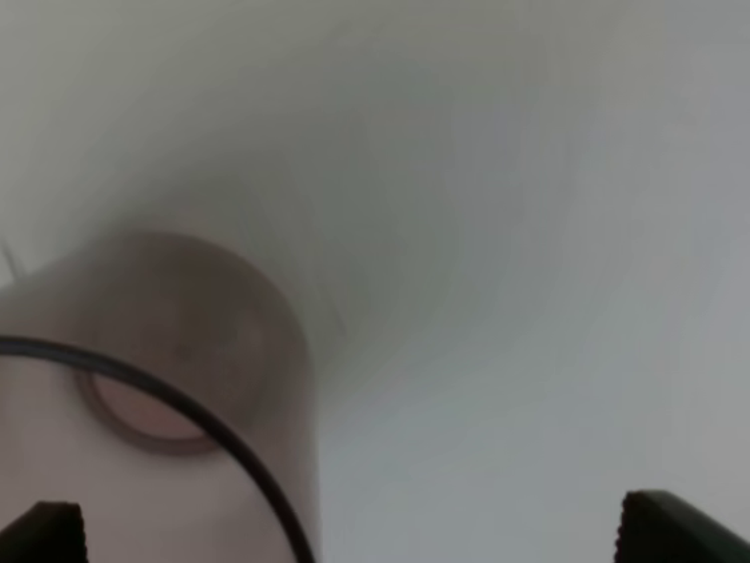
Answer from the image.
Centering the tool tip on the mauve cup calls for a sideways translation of eight centimetres to the left.
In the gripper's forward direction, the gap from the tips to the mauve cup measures six centimetres.
